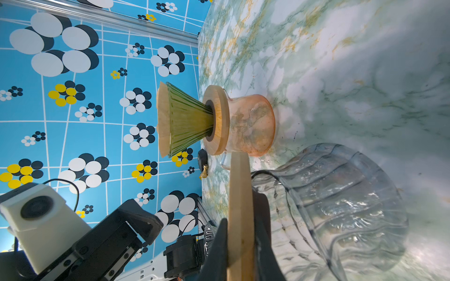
wrist frame vert delta from the gripper axis to the brown paper filter at x=162, y=119 (mm; positive means up) ... 26
gripper lateral delta to the green dripper at x=187, y=122 (mm; use signs: + is right) ... -59
remaining end effector advance to the brown paper filter at x=162, y=119 (mm) ... 102
the green dripper at x=187, y=122 along-axis offset from the gripper tips (mm) ... 119
the brown paper filter at x=162, y=119 side relative to gripper (left/right) ... left
